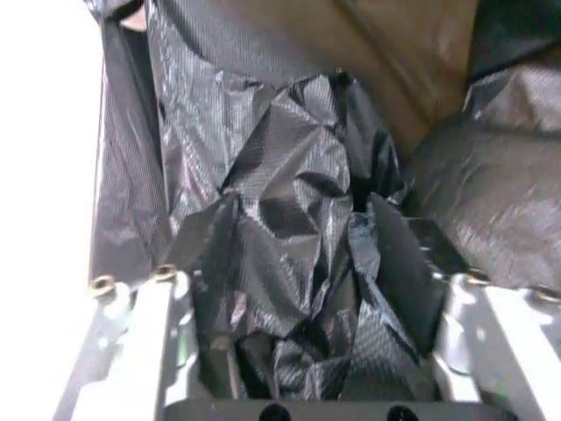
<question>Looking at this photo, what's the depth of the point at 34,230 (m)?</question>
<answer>0.207</answer>
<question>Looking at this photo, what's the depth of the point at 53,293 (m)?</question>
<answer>0.224</answer>
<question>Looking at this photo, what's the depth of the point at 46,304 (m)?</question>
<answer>0.225</answer>
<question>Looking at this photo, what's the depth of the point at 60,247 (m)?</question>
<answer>0.216</answer>
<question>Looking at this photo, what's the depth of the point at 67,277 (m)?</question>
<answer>0.224</answer>
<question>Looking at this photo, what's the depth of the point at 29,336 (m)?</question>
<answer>0.229</answer>
